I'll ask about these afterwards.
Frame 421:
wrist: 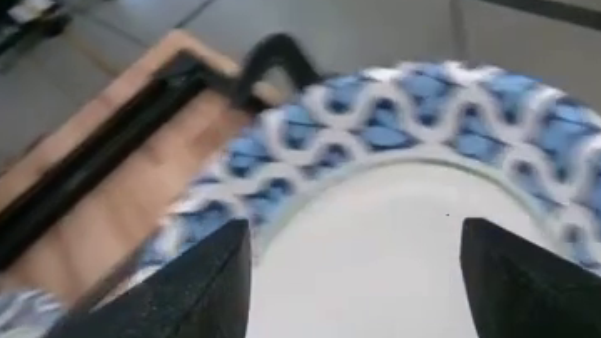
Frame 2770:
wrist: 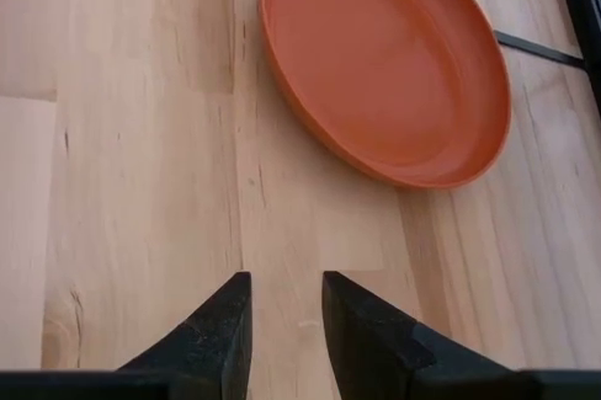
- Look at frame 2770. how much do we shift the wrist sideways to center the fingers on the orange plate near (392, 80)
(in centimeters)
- right by 8.5 centimetres
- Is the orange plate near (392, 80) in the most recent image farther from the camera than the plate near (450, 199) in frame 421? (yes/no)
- yes
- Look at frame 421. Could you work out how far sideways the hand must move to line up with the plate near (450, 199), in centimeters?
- right by 4.3 centimetres
